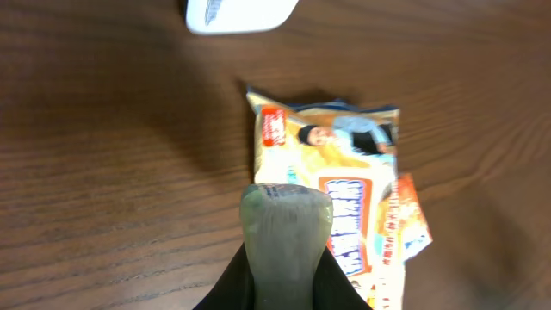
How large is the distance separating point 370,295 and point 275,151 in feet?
0.460

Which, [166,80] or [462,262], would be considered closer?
[166,80]

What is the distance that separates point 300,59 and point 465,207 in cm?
27.6

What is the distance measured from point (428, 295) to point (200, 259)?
0.253 m

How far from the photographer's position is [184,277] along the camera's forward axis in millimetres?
195

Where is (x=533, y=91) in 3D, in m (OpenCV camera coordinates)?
(0.430, -0.107, 0.465)

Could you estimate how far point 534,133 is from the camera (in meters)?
0.449

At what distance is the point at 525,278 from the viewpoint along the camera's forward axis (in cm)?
38.9

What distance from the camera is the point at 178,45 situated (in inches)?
8.28

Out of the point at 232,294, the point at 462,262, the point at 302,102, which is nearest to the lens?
the point at 232,294

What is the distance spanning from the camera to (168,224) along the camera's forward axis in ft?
0.636

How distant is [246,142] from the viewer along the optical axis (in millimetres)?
226

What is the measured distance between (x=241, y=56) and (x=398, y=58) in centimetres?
19.2

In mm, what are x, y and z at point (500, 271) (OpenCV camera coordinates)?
(295, 154, 365)

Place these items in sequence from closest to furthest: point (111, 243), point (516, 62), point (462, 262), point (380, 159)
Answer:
point (111, 243)
point (380, 159)
point (462, 262)
point (516, 62)

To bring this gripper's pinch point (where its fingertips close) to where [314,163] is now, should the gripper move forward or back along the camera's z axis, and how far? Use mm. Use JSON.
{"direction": "forward", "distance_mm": 111}

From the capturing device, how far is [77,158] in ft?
0.573

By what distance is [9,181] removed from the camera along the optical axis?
6.25 inches

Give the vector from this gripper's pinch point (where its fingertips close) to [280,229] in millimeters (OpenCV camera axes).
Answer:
(2, -15, -24)

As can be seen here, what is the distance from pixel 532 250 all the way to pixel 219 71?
1.648ft

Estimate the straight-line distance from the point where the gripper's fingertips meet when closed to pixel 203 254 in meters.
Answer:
0.125

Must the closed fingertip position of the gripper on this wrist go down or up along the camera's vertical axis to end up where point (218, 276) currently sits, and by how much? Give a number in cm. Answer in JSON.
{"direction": "down", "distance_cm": 5.6}

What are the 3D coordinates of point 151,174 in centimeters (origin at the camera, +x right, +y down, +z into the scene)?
(-8.7, 1.3, 19.2)

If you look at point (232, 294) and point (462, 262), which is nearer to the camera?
point (232, 294)

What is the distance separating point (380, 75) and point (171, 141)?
0.229 meters

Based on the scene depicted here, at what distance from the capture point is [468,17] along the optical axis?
39.9cm

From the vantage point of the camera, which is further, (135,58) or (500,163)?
(500,163)
